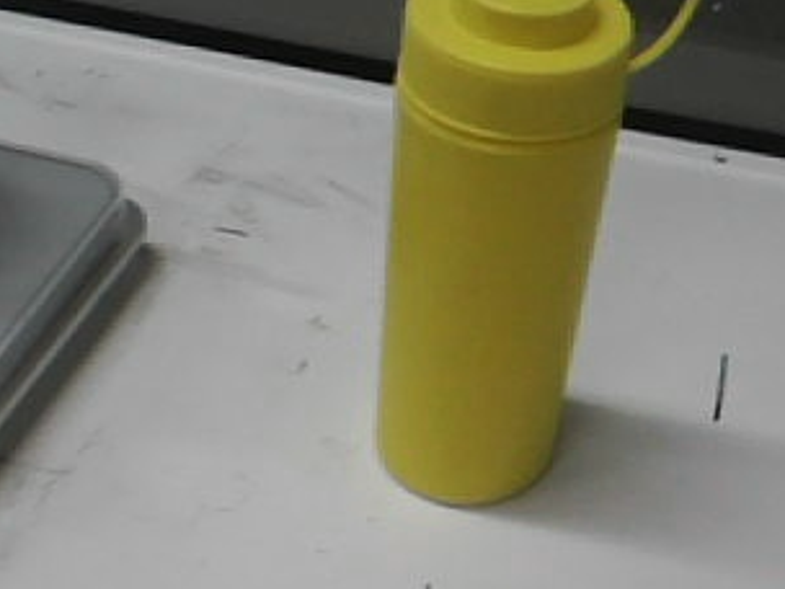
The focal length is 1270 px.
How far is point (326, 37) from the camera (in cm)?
61.0
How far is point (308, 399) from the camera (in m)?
0.460
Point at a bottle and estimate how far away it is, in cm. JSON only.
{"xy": [512, 73], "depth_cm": 30.8}
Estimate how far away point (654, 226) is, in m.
0.552
